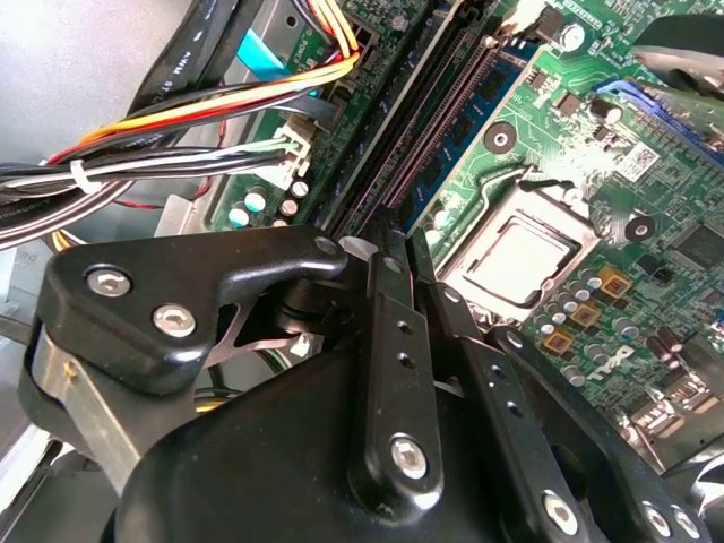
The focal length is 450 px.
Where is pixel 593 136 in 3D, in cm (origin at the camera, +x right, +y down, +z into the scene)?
(8.6, -4.9, 16.4)

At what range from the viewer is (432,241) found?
18.7 centimetres

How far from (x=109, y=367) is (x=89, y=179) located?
68 millimetres

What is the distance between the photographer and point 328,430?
7.3cm

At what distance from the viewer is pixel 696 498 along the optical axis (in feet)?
0.59

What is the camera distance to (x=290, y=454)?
2.58 inches

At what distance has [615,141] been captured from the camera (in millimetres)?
166

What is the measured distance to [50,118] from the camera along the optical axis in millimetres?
177

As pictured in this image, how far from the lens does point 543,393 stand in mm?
104

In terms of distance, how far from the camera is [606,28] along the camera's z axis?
0.479ft

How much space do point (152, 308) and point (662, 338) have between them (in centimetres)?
22.9

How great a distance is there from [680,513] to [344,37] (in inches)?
5.14

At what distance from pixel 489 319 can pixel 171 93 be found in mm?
158

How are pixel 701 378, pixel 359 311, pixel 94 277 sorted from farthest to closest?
pixel 701 378 > pixel 359 311 > pixel 94 277

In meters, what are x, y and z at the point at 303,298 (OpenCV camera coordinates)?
(-0.014, 0.008, 0.113)

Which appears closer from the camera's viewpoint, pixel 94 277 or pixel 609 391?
pixel 94 277

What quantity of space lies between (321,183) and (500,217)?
2.82 inches

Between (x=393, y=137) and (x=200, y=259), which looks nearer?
(x=200, y=259)

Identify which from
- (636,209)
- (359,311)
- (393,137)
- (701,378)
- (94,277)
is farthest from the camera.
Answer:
(701,378)

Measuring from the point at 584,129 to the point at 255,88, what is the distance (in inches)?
4.74

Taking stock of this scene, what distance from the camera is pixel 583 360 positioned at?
223 mm

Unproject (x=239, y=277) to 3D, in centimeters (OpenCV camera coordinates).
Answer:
(-2.5, 0.2, 9.1)
